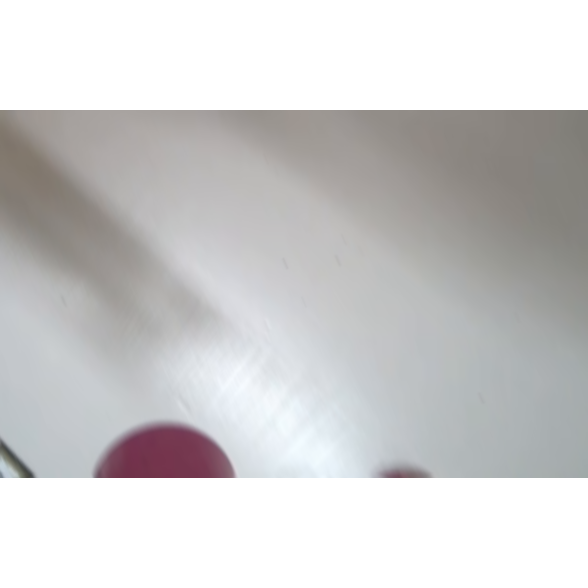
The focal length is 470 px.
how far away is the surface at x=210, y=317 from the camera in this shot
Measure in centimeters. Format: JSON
{"result_cm": 23}

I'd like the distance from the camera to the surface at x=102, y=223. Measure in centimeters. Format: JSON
{"result_cm": 23}

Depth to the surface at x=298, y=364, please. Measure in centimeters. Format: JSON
{"result_cm": 23}

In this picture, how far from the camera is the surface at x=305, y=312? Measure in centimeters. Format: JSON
{"result_cm": 23}

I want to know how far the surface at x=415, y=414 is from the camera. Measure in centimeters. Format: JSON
{"result_cm": 24}

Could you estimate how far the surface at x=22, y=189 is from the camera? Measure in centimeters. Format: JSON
{"result_cm": 22}

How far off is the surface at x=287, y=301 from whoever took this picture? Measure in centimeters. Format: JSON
{"result_cm": 23}

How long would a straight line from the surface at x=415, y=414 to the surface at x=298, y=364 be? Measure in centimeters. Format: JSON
{"result_cm": 5}

